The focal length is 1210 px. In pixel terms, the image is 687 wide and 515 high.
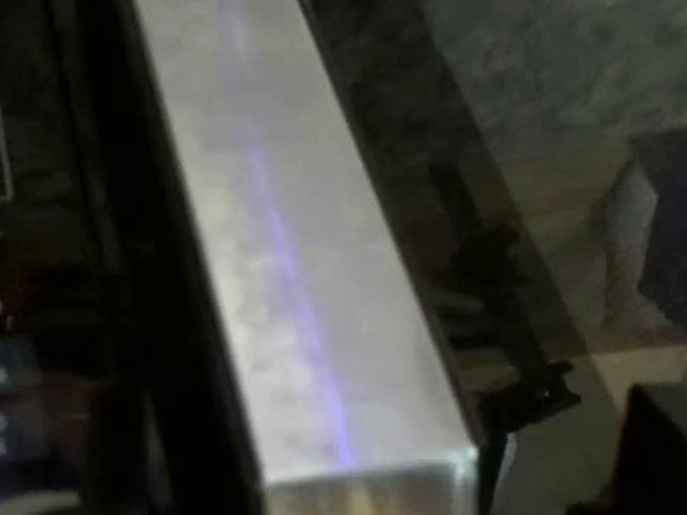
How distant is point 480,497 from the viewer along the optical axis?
0.133 metres

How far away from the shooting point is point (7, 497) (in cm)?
15.9

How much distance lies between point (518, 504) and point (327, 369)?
0.051m

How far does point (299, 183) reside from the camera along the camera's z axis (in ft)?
0.494

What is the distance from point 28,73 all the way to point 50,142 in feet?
0.061

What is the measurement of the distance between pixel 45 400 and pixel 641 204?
0.106 m

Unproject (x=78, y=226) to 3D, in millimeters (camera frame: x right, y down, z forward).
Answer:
(-43, -5, 192)

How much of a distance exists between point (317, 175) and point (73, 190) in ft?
0.201

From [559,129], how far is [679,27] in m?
0.041

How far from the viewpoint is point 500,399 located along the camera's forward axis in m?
0.182

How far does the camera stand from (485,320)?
0.192m

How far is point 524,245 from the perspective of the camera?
0.204m

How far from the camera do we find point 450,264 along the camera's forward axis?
0.651 ft

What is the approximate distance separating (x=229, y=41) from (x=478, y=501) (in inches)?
2.82

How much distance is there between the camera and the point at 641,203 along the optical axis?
0.703ft

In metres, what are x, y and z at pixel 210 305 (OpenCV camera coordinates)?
(-0.015, 0.005, 0.137)

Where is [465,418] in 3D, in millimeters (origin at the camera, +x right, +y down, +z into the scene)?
(13, 17, 132)

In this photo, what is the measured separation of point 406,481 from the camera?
127 mm
